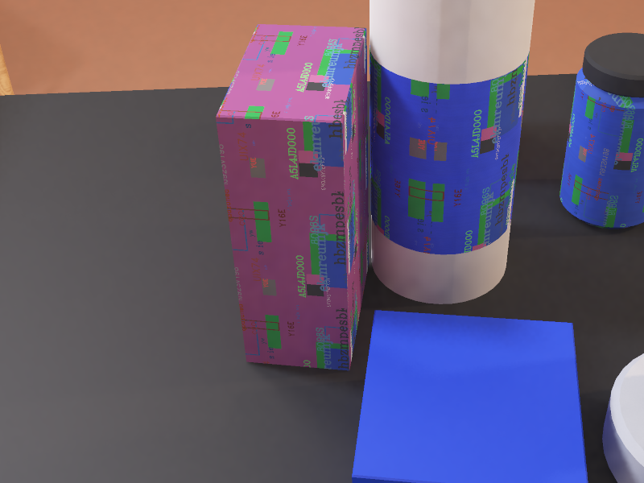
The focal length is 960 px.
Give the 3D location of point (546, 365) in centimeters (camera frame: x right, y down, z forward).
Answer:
(11.2, 6.2, 47.6)

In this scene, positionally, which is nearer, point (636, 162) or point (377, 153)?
point (377, 153)

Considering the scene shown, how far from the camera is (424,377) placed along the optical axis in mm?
473

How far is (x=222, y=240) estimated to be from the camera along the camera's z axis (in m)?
0.65

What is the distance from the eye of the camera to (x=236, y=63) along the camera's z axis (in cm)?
238.1

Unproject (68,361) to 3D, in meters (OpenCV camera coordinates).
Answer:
(-0.150, 0.071, 0.567)

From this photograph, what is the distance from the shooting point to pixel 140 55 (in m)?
2.43

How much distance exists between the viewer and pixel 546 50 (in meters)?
2.37

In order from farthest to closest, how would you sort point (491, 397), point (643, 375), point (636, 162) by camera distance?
point (636, 162) > point (643, 375) > point (491, 397)

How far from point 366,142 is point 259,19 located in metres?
2.08

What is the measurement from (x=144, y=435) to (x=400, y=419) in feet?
0.50

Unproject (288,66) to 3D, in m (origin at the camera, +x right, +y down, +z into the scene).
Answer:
(-0.017, -0.090, 0.490)

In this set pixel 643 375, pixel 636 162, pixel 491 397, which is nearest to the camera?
pixel 491 397

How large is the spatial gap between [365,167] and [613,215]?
183mm

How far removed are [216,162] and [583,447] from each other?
0.38m

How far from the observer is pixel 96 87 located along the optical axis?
2.31 m

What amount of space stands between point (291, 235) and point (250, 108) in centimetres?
7.3

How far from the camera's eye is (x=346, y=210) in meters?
0.48

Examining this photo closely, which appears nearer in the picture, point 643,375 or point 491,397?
point 491,397

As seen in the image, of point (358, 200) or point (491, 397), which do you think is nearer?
point (491, 397)

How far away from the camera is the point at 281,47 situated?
1.663 ft

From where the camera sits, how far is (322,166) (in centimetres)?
46.4

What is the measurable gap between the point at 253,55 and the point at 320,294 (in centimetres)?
13.2
